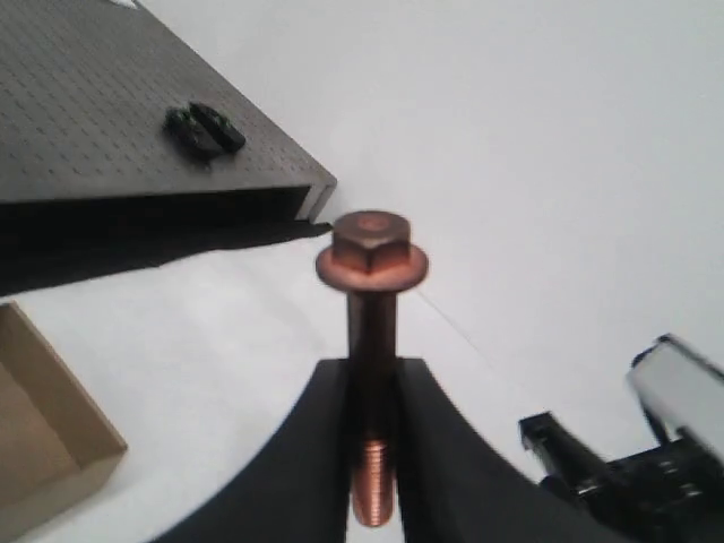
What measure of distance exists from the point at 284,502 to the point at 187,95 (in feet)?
2.850

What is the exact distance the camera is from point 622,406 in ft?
2.347

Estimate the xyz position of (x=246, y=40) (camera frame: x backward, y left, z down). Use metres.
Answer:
(-0.968, 0.201, -0.358)

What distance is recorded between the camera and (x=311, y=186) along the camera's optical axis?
85.3 centimetres

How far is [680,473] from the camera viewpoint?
0.234m

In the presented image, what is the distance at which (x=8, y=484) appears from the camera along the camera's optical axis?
0.355 metres

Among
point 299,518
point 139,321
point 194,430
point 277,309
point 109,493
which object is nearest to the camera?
point 299,518

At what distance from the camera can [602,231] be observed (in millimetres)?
696

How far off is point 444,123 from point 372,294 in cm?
72.9

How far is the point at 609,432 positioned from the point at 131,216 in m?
0.641

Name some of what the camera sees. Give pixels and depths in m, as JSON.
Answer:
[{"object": "copper bolt", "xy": [370, 307], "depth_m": 0.096}]

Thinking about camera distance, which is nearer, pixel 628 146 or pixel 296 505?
pixel 296 505

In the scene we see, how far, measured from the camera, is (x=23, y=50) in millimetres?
700

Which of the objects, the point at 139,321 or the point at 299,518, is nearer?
the point at 299,518

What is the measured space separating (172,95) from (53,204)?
362mm

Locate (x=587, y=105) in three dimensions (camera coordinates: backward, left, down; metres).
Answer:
(-0.683, -0.273, -0.173)

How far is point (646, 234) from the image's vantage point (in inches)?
26.34

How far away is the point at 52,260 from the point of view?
0.548 m
